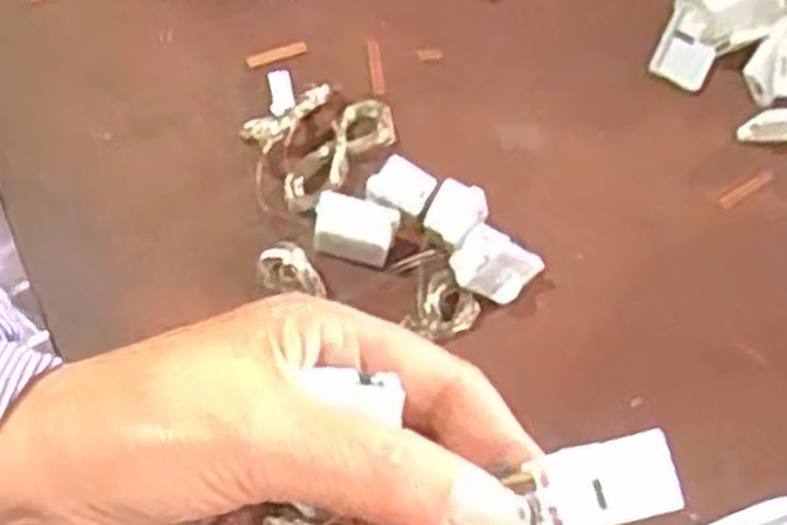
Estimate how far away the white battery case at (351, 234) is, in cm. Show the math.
Edges: (314, 219), (394, 240)
Physical size ≈ 2.8 cm
Size in the image = √((394 - 314)² + (240 - 219)²) = 83 px
Focal length ≈ 990 px
Depth = focal length · physical size / size in the image = 990 · 2.8 / 83 = 33.4 cm
